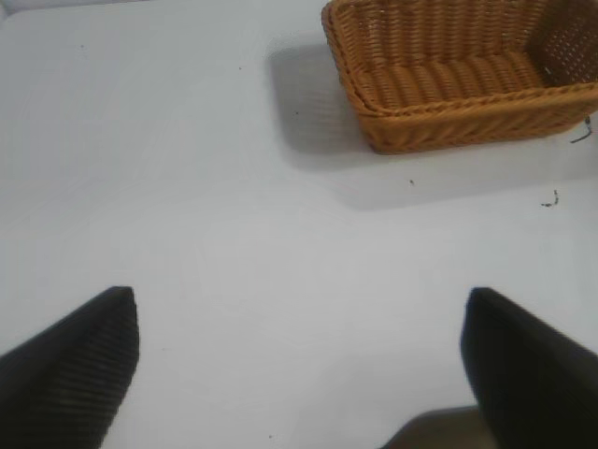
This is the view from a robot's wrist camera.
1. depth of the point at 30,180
43.7 centimetres
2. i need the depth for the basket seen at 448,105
37.2 centimetres
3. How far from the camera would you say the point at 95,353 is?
10.1 centimetres
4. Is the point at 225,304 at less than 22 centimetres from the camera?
no
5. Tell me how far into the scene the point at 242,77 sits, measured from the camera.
51.6 centimetres
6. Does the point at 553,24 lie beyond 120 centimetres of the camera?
no
